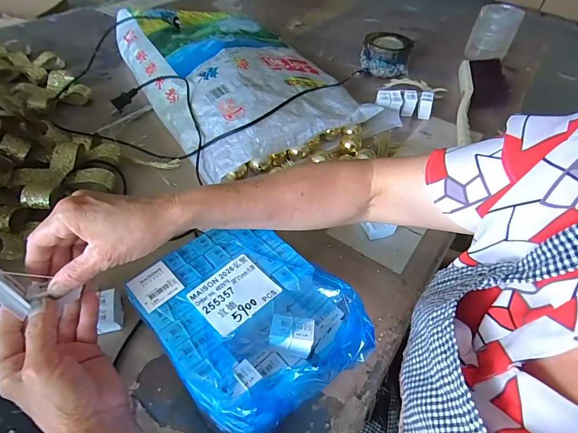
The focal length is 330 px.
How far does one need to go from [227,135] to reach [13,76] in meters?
0.566

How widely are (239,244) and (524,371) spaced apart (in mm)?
255

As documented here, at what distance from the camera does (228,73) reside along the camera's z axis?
1.929 ft

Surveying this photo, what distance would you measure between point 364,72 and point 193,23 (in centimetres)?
42.8

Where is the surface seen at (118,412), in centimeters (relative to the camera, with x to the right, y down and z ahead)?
(-13.2, 15.2, 25.5)

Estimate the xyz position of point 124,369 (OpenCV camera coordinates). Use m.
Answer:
(-0.168, 0.156, 0.337)

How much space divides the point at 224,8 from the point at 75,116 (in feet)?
3.029

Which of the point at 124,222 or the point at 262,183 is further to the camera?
the point at 262,183

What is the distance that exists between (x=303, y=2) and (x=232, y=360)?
58.91 inches

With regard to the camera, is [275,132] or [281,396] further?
[275,132]

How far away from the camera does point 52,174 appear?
463mm

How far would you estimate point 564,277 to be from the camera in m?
0.197

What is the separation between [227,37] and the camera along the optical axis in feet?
2.290

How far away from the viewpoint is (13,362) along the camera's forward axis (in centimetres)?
25.6

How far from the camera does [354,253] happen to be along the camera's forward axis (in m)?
0.454

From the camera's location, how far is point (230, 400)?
0.828 feet

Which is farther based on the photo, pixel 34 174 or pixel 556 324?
pixel 34 174

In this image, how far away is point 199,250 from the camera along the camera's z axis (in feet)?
1.145

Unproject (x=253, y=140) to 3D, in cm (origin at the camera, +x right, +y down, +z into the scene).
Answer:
(-5.1, -11.1, 48.4)

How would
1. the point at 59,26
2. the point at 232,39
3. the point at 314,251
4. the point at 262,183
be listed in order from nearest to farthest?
the point at 262,183, the point at 314,251, the point at 232,39, the point at 59,26

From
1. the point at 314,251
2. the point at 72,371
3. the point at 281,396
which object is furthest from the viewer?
the point at 314,251

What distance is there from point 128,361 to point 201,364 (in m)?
0.122

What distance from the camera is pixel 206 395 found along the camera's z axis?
0.251m
